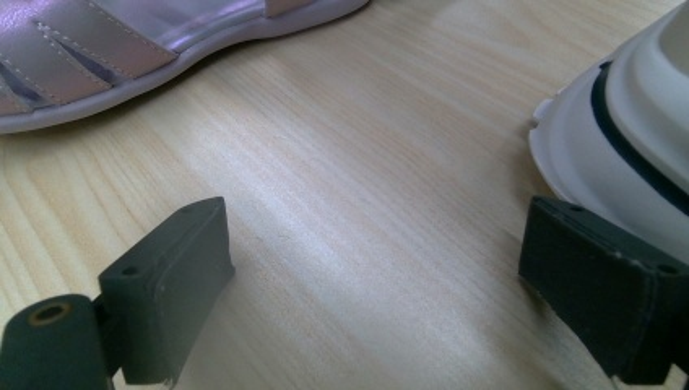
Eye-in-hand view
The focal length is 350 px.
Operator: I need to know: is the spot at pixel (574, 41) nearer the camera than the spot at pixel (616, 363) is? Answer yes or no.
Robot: No
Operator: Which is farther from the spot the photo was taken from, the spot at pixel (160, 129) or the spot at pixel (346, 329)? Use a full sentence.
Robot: Checking the spot at pixel (160, 129) against the spot at pixel (346, 329), the farther from the camera turns out to be the spot at pixel (160, 129).
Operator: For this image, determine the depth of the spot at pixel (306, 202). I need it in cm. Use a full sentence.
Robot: Measured from the camera, the spot at pixel (306, 202) is 11.1 centimetres away.
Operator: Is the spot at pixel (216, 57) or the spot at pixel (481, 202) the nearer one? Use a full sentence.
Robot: From the camera's viewpoint, the closer of the spot at pixel (216, 57) and the spot at pixel (481, 202) is the spot at pixel (481, 202).
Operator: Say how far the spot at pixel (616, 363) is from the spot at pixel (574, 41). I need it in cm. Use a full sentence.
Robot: The spot at pixel (574, 41) lies at a distance from the spot at pixel (616, 363) of about 13.4 centimetres.
